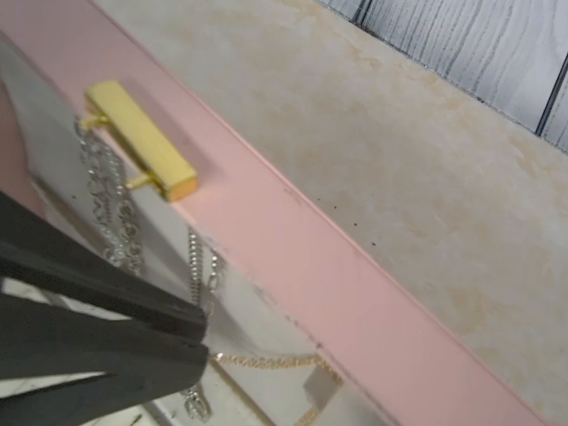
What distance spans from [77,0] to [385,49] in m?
0.373

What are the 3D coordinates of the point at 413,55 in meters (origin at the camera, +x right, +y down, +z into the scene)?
(0.138, -0.151, 0.432)

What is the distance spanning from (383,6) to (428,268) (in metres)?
0.250

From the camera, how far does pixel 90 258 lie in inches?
4.82

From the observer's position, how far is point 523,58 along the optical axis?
0.364m

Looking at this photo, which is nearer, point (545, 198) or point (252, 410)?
point (252, 410)

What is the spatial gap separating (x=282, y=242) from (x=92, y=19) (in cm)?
7.8

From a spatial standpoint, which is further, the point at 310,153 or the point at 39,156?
the point at 310,153

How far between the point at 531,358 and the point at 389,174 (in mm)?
189

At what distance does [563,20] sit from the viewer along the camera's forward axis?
1.081 feet

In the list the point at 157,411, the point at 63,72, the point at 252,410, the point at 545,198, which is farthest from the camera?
the point at 545,198

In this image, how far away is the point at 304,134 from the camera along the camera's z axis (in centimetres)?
39.6

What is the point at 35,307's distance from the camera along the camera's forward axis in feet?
0.340

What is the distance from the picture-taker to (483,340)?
1.046 feet

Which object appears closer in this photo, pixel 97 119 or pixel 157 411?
pixel 97 119

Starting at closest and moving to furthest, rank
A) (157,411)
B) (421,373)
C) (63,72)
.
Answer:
(421,373), (63,72), (157,411)

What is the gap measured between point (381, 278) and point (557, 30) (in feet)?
1.163

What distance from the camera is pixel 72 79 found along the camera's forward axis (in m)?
0.114

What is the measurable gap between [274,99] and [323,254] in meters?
0.332

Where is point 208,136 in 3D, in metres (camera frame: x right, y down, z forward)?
(-0.018, -0.017, 0.109)

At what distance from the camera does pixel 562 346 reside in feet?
1.041

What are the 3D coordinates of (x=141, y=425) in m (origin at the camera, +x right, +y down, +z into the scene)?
(-0.076, 0.109, 0.234)

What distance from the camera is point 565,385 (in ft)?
0.998
